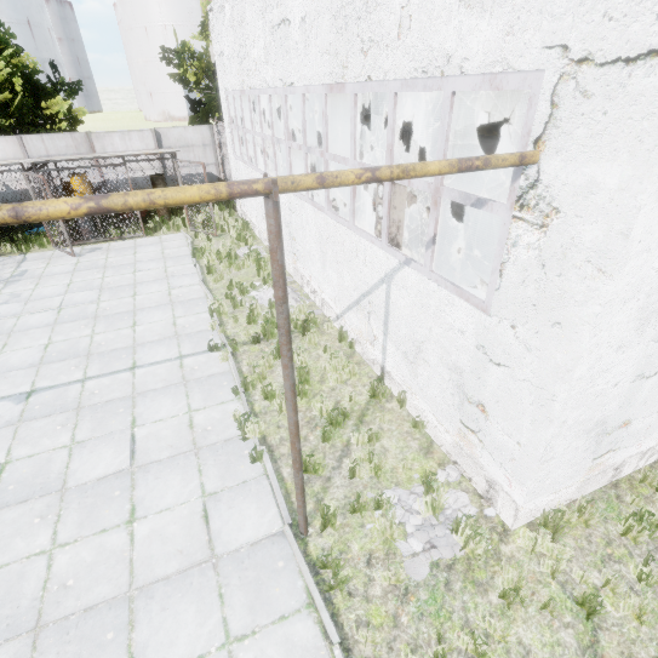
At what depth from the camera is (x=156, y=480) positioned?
6012mm

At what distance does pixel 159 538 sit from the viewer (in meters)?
5.18

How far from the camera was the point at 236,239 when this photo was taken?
15821 mm

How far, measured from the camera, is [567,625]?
427 cm

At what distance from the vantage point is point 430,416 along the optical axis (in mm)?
6548

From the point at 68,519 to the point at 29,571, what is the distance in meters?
0.72

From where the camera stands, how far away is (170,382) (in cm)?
813

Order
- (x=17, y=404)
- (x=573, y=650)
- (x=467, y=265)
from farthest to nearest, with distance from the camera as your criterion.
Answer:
(x=467, y=265), (x=17, y=404), (x=573, y=650)

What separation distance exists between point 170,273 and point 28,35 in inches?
3876

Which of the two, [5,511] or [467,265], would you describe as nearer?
[5,511]

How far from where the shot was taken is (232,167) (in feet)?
60.4

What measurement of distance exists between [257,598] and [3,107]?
2417 centimetres

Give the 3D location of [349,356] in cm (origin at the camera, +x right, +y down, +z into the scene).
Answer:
(46, 65, 879)

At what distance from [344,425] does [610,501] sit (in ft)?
13.3

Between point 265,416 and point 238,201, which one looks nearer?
point 265,416

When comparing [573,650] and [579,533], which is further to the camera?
[579,533]

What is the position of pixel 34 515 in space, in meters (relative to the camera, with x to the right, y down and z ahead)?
(-4.30, 2.73, 5.53)

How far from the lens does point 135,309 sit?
1098 cm

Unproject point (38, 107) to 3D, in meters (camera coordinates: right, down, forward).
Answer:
(-13.44, -10.20, 18.02)

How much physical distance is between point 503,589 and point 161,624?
394 cm

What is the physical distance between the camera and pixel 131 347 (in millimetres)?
9317

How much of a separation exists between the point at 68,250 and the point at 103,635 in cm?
1525

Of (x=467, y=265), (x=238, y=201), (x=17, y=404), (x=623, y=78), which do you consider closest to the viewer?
(x=623, y=78)
